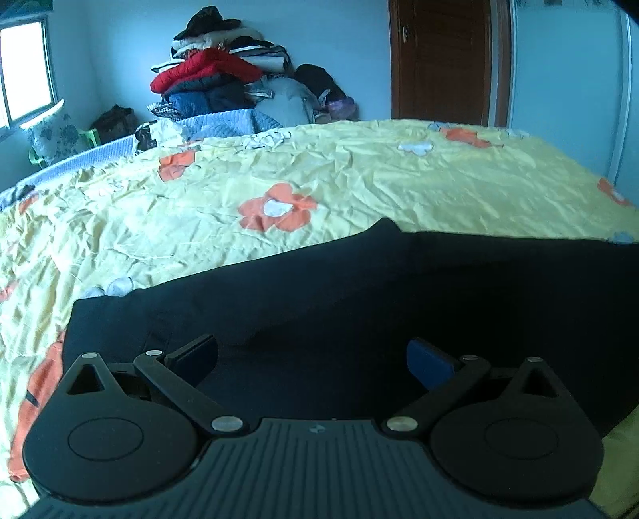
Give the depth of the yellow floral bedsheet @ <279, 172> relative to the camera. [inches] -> Roughly 16.0 in.
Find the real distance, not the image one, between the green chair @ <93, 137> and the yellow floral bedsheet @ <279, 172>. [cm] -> About 205.6 cm apart.
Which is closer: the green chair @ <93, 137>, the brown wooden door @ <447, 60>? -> The green chair is the nearer one.
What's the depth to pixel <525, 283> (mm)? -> Depth: 191 mm.
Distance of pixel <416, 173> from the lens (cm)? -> Estimated at 37.4 cm.
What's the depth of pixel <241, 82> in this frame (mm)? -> 1537 mm from the camera.
